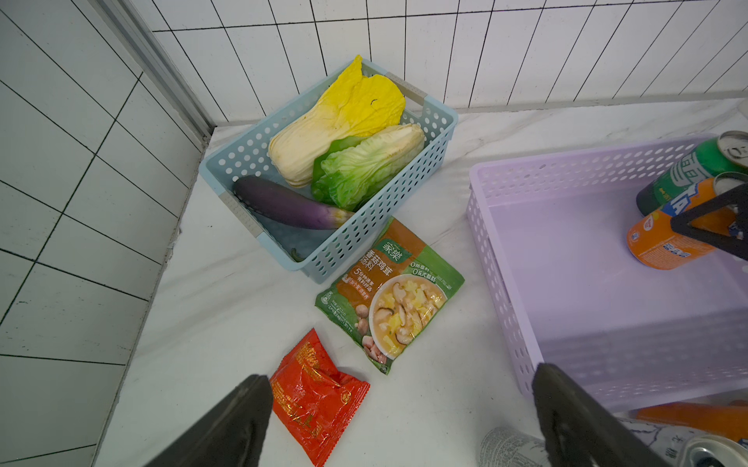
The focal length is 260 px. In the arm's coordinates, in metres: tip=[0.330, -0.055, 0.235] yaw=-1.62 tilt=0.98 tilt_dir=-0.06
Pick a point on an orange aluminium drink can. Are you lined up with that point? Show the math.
Orange aluminium drink can: pixel (663, 248)
Going straight down, the gripper lands at: (386, 388)
Gap right in the image ≈ 0.323 m
Gap up in the image ≈ 0.131 m
Image right, in the arm's axes = (cos(yaw), sin(yaw)) = (cos(-1.62), sin(-1.62)) = (-0.049, -0.999)
Image up, in the arm's axes = (-sin(yaw), cos(yaw)) = (0.999, -0.049)
Move = gap right * image right + gap up * image up = 0.323 * (-0.049, -0.999) + 0.131 * (0.999, -0.049) = (0.115, -0.329) m
Goal = tip + move = (0.330, -0.055) + (0.115, -0.329) = (0.445, -0.384) m
Length of the move = sqrt(0.115^2 + (-0.329)^2) = 0.349 m
Lined up (within 0.02 m)? 0.349 >= 0.02, so no
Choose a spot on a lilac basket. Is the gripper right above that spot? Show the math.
Lilac basket: pixel (645, 333)
Going straight down, the gripper lands at: (386, 388)
Gap right in the image ≈ 0.305 m
Gap up in the image ≈ 0.051 m
Image right, in the arm's axes = (cos(yaw), sin(yaw)) = (cos(-1.62), sin(-1.62)) = (-0.049, -0.999)
Image up, in the arm's axes = (-sin(yaw), cos(yaw)) = (0.999, -0.049)
Move = gap right * image right + gap up * image up = 0.305 * (-0.049, -0.999) + 0.051 * (0.999, -0.049) = (0.036, -0.307) m
Goal = tip + move = (0.330, -0.055) + (0.036, -0.307) = (0.366, -0.362) m
Length of the move = sqrt(0.036^2 + (-0.307)^2) = 0.309 m
Lined up (within 0.02 m)? 0.309 >= 0.02, so no
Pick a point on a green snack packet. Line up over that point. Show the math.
Green snack packet: pixel (385, 299)
Going straight down, the gripper lands at: (386, 388)
Gap right in the image ≈ 0.000 m
Gap up in the image ≈ 0.090 m
Image right, in the arm's axes = (cos(yaw), sin(yaw)) = (cos(-1.62), sin(-1.62)) = (-0.049, -0.999)
Image up, in the arm's axes = (-sin(yaw), cos(yaw)) = (0.999, -0.049)
Move = gap right * image right + gap up * image up = 0.000 * (-0.049, -0.999) + 0.090 * (0.999, -0.049) = (0.090, -0.004) m
Goal = tip + move = (0.330, -0.055) + (0.090, -0.004) = (0.420, -0.059) m
Length of the move = sqrt(0.090^2 + (-0.004)^2) = 0.090 m
Lined up before the move (within 0.02 m)? 0.090 >= 0.02, so no
